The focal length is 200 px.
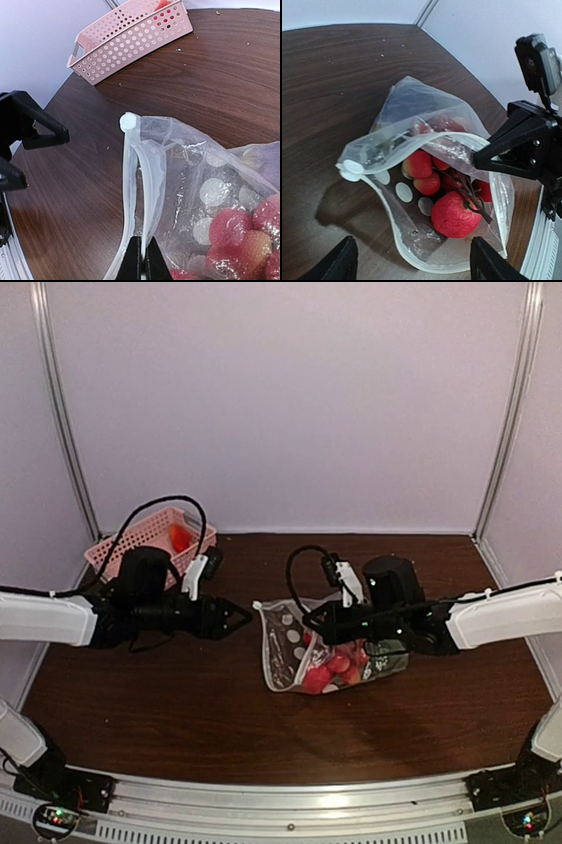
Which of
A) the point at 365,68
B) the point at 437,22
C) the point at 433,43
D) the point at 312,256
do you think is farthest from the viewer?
the point at 437,22

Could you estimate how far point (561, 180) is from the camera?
0.531ft

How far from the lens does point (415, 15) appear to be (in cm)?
67.5

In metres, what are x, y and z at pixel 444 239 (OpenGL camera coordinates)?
(0.034, -0.140, -0.252)

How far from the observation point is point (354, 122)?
289 millimetres

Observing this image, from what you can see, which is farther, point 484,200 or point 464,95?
point 464,95

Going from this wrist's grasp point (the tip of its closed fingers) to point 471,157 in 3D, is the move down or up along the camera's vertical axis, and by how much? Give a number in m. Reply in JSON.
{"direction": "up", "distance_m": 0.040}

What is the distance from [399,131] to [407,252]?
5.54 inches

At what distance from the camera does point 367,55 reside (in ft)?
1.32

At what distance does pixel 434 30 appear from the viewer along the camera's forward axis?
0.72m

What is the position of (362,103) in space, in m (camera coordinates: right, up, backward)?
(-0.099, 0.062, -0.318)

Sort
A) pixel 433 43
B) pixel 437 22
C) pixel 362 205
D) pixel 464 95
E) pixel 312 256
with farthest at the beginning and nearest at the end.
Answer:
pixel 437 22 > pixel 433 43 > pixel 464 95 > pixel 362 205 > pixel 312 256

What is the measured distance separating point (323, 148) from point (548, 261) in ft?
1.72

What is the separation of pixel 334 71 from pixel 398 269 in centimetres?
33.8

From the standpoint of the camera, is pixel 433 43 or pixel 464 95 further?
pixel 433 43

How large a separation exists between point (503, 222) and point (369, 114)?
0.823ft

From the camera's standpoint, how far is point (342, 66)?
34.3 cm

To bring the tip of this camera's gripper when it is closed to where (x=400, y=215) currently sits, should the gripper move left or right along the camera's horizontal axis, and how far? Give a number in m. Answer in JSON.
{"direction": "left", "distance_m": 0.023}

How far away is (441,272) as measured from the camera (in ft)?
0.69

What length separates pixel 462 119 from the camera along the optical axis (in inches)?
8.81

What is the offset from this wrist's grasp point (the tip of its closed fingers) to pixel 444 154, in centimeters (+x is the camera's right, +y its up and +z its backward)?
(2.4, 4.3, -8.1)

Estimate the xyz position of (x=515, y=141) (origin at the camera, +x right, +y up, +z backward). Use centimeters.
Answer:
(8.5, -0.1, -16.6)

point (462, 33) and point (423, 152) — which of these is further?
point (462, 33)

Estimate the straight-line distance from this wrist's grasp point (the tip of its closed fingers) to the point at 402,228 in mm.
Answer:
148

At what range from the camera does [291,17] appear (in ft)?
1.09

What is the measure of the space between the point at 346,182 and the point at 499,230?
0.625 feet

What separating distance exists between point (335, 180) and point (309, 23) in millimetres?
428
